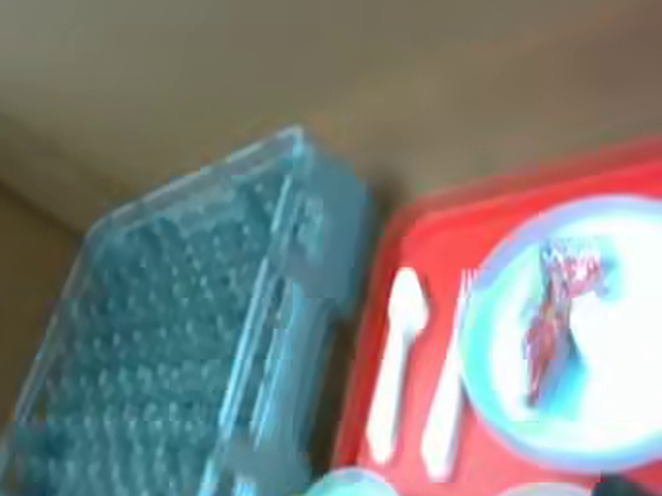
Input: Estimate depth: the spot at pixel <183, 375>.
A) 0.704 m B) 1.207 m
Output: A)
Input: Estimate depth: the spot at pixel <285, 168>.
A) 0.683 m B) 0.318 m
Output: A)
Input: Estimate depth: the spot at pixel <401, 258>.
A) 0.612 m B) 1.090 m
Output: A)
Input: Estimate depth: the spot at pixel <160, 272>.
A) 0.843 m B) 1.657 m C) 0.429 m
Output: A)
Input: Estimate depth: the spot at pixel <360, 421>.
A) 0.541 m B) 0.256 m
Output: A)
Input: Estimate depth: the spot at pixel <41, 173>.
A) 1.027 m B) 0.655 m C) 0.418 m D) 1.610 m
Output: A)
